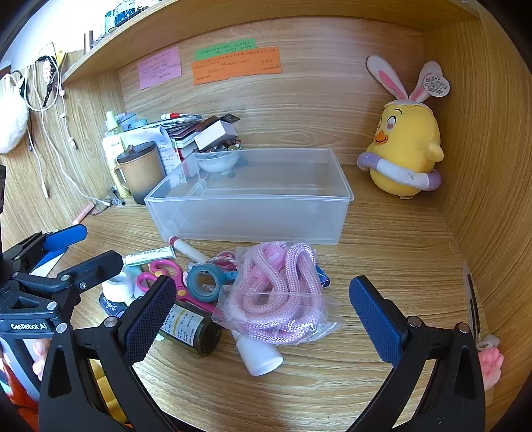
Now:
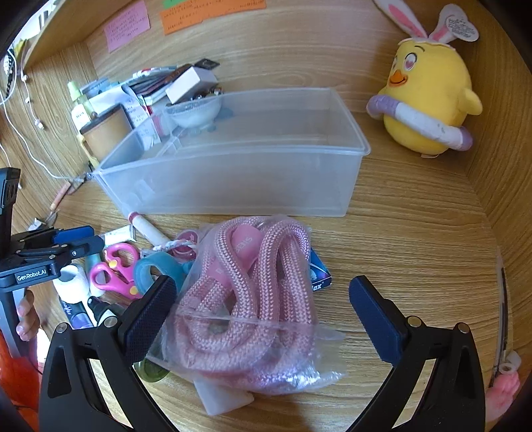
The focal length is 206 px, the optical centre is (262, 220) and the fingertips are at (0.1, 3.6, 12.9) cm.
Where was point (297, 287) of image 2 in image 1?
[311, 281]
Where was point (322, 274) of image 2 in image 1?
[324, 278]
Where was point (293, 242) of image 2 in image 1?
[306, 257]
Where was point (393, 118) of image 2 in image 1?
[375, 171]
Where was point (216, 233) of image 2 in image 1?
[255, 250]
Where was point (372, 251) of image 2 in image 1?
[358, 266]
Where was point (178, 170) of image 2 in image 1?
[209, 207]
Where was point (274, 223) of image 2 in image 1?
[292, 244]
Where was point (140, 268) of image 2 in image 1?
[193, 274]
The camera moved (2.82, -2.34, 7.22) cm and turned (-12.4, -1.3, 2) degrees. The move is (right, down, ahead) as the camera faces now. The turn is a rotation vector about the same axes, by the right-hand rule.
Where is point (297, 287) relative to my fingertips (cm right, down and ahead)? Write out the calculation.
Same point in image 1: (311, 281)
Lens distortion: small
With the camera's turn undone = (311, 281) rotated by (12.4, 1.3, -2) degrees = (315, 233)
Shift in y = 233 - 287 = -54 px
Pixels from centre = 233 - 220 = 13 px
Depth = (focal length * move down - pixels from centre * move ahead) / shift = (206 * (-2.34) - 13 * 7.22) / (-54) = (-482.04 - 93.86) / (-54) = -575.9 / (-54) = 10.7 cm
Right of the camera = (x - centre x) * depth / focal length = (297 - 262) * 10.7 / 206 = 1.8 cm
Down from the camera = (y - centre y) * depth / focal length = (287 - 220) * 10.7 / 206 = 3.5 cm
Offset = (right, down, depth) - fingertips = (1.8, 3.5, 10.7) - (0.1, 3.6, 12.9) = (1.7, -0.1, -2.2) cm
Is that point where the fingertips would close? yes
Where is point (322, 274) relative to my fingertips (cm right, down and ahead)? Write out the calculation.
Same point in image 1: (324, 278)
Lens distortion: small
With the camera's turn undone = (324, 278) rotated by (12.4, 1.3, -2) degrees = (328, 230)
Shift in y = 230 - 274 = -44 px
Pixels from centre = 230 - 220 = 10 px
Depth = (focal length * move down - pixels from centre * move ahead) / shift = (206 * (-2.34) - 10 * 7.22) / (-44) = (-482.04 - 72.2) / (-44) = -554.24 / (-44) = 12.6 cm
Right of the camera ≈ 3.9 cm
Down from the camera ≈ 3.5 cm
Offset = (right, down, depth) - fingertips = (3.9, 3.5, 12.6) - (0.1, 3.6, 12.9) = (3.8, -0.1, -0.3) cm
Is that point where the fingertips would close? maybe
